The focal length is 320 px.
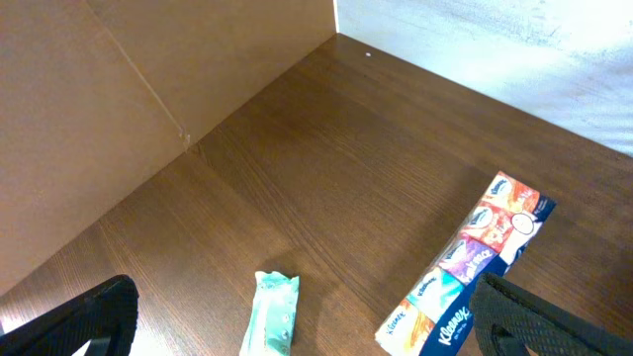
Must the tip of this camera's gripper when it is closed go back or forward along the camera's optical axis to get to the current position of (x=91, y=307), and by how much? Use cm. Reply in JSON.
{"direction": "back", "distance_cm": 2.6}

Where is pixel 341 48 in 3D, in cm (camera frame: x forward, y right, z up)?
(70.7, 5.4, 28.6)

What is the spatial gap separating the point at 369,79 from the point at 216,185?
14.12 inches

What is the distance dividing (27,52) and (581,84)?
716 millimetres

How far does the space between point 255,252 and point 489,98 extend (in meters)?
0.478

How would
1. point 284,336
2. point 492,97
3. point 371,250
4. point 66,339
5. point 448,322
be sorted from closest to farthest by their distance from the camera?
point 66,339, point 448,322, point 284,336, point 371,250, point 492,97

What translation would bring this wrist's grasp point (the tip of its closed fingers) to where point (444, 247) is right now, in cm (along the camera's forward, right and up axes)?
(29.9, 15.8, -5.1)

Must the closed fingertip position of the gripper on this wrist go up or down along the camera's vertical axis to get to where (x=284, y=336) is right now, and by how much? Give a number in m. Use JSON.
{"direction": "down", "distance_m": 0.156}

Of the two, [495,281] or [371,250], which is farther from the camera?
[371,250]

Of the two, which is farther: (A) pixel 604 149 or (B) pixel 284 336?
(A) pixel 604 149

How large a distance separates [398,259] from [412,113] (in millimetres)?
273

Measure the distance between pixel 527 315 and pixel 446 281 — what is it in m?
0.314

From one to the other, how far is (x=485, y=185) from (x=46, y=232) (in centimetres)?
68.4

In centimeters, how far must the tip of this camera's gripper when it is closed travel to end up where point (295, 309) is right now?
33.9

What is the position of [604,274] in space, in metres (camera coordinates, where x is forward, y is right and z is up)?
(0.388, 0.351, -0.117)

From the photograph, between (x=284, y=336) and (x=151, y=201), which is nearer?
(x=284, y=336)

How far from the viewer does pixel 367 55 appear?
26.81 inches

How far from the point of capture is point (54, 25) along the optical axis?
14.76 inches

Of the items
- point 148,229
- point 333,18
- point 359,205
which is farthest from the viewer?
point 333,18

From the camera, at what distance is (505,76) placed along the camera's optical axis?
52.1cm

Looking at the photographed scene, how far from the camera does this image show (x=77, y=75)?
0.418 meters

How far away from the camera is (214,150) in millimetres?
602

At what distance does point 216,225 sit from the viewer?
0.513 meters

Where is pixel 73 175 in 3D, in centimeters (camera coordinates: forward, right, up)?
(48.6, -37.2, 0.5)

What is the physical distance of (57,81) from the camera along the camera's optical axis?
407 mm

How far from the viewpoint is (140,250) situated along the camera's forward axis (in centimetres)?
51.0

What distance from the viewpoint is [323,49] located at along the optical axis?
0.715 meters
